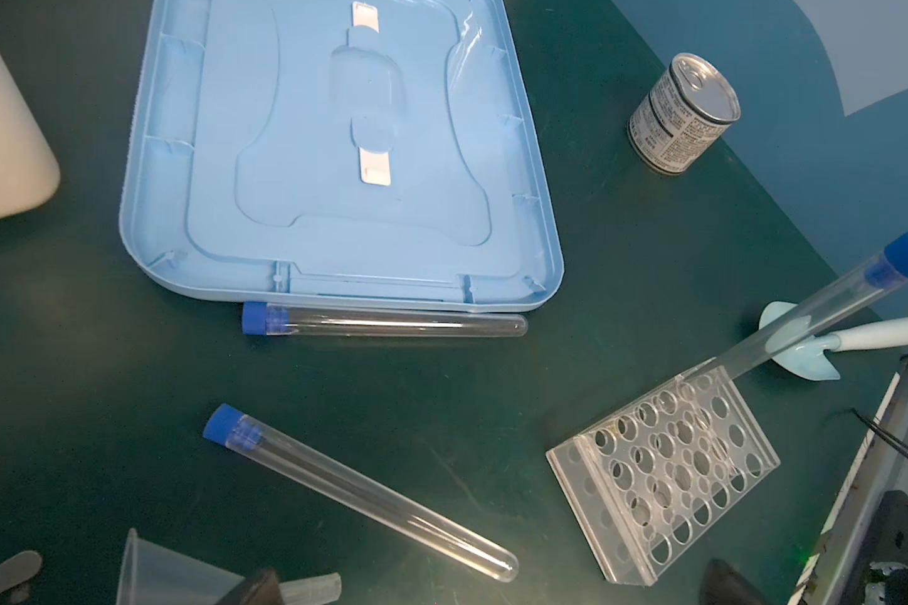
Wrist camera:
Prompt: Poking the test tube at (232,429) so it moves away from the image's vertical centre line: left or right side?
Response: right

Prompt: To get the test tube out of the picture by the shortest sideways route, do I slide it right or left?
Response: left

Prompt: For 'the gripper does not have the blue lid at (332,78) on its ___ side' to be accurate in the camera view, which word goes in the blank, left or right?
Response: right

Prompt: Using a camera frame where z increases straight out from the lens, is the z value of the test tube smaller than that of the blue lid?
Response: yes

